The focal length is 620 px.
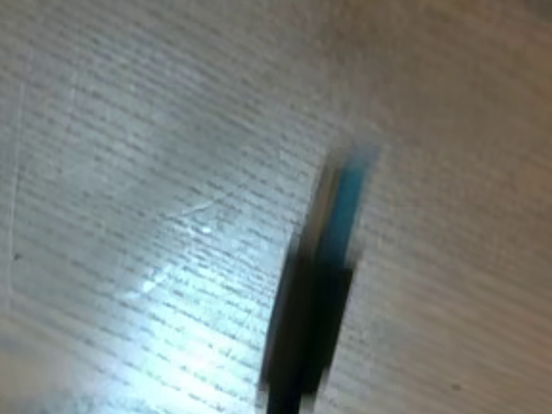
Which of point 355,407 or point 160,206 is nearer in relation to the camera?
point 160,206

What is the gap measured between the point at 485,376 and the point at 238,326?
93 mm

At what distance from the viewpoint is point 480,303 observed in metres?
0.213

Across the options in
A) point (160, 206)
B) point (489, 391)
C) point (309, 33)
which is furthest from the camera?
point (489, 391)

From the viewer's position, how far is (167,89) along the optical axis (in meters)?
0.189

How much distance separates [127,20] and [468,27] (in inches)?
3.78

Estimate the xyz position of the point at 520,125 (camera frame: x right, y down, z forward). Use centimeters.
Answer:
(7.3, -2.4, 18.6)

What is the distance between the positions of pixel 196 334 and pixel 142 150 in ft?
0.235

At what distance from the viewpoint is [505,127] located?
7.35 inches

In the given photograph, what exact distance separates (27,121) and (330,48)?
0.096 metres

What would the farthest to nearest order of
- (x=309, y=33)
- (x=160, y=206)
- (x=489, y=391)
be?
(x=489, y=391) → (x=160, y=206) → (x=309, y=33)

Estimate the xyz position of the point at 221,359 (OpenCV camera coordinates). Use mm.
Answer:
(-20, 57, 230)

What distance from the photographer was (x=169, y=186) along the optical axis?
20.2 centimetres

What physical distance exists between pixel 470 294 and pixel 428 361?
0.031 m

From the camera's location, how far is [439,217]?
0.656ft

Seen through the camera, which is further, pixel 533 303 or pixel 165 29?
pixel 533 303

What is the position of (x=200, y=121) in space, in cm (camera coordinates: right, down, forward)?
(-2.3, -2.6, 19.2)

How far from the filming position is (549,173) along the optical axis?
0.628 ft

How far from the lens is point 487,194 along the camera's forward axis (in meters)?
0.196

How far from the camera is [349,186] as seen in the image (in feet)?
0.649

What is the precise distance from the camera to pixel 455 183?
0.195 m

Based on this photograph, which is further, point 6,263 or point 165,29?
point 6,263
